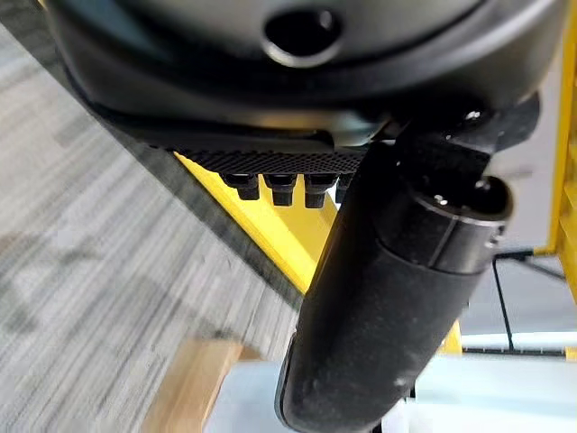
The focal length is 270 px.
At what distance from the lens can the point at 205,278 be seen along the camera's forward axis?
84.7cm

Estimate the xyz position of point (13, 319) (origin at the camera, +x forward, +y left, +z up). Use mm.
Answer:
(487, 517, -161)

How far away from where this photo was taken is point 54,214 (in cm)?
56.8

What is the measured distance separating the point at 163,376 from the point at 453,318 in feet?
2.56

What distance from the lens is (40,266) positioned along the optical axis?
21.06 inches

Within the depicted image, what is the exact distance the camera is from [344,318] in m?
0.07

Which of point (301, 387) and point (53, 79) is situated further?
point (53, 79)

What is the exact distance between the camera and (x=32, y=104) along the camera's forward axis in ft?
1.82

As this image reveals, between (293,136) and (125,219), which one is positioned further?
(125,219)

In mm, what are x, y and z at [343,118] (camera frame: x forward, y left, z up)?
(55, -9, 23)

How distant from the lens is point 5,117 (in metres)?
0.52

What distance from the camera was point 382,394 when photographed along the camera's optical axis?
7.6 cm

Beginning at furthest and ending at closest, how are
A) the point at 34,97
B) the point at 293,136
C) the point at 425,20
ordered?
the point at 34,97 → the point at 293,136 → the point at 425,20

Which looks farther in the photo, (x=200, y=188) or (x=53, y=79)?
(x=200, y=188)

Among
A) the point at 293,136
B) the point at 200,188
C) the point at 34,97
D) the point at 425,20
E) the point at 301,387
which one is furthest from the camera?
the point at 200,188

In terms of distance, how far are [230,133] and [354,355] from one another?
0.208 feet

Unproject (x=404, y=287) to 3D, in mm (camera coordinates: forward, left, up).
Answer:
(60, -23, -13)

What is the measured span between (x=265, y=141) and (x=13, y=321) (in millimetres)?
688

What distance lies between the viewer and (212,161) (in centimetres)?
8.9

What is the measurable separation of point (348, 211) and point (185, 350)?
0.75 meters

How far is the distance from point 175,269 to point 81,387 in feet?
1.03

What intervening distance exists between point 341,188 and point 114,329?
69.6cm

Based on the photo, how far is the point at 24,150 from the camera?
21.19 inches
